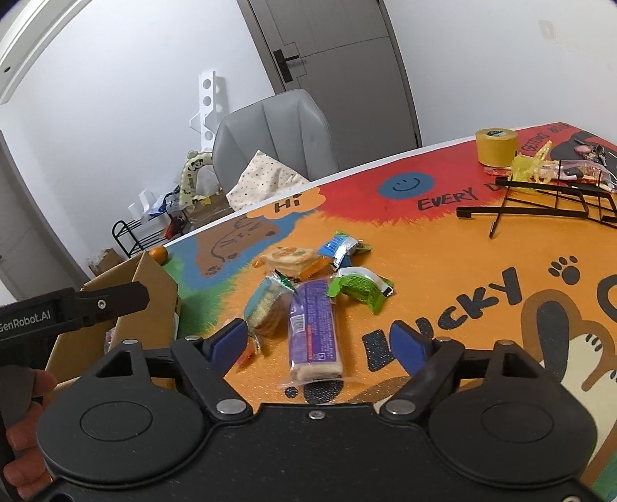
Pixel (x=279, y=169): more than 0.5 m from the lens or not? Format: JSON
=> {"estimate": true}
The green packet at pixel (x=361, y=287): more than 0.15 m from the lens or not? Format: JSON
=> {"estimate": true}
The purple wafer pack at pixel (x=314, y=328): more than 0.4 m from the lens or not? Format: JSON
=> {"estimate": false}
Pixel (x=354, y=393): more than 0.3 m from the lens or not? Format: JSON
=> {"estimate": false}
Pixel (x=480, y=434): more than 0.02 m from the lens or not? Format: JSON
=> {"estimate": true}
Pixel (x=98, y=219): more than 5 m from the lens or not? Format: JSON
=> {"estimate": false}
